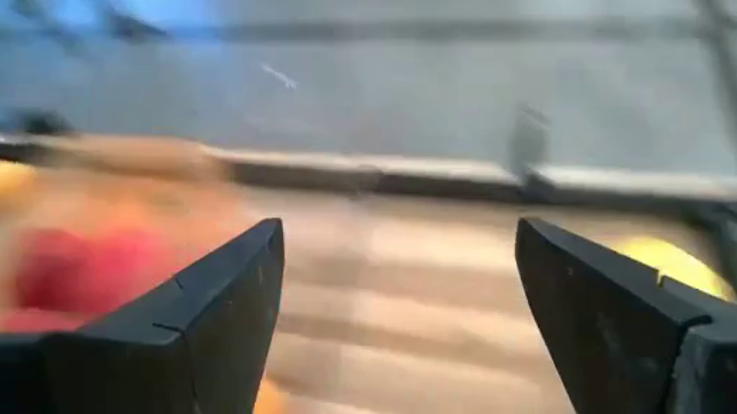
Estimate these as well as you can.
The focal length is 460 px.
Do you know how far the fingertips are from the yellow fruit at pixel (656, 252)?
About 31.3 cm.

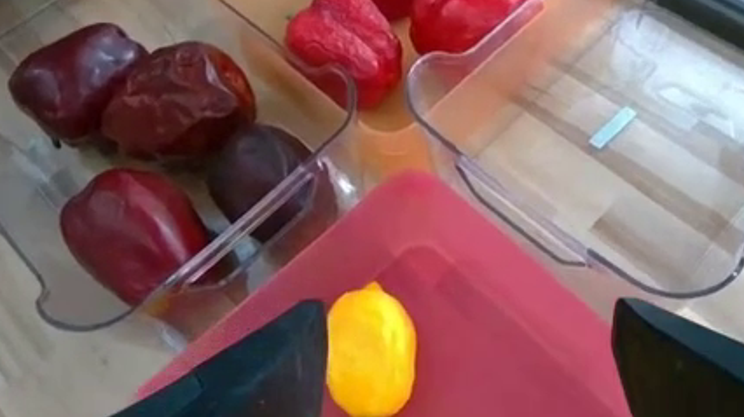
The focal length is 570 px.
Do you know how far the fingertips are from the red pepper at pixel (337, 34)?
About 28.6 cm.

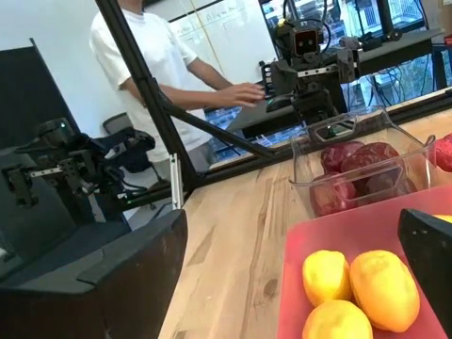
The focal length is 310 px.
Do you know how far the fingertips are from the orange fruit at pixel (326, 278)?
About 20.1 cm.

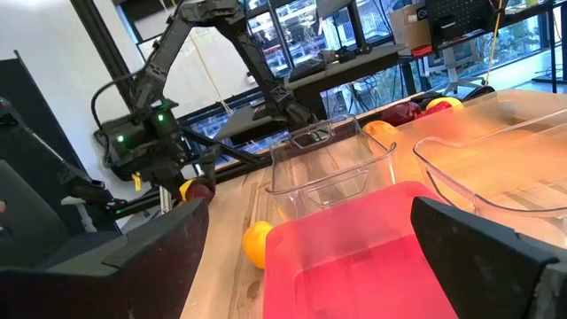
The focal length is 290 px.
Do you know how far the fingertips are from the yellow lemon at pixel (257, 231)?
About 28.7 cm.

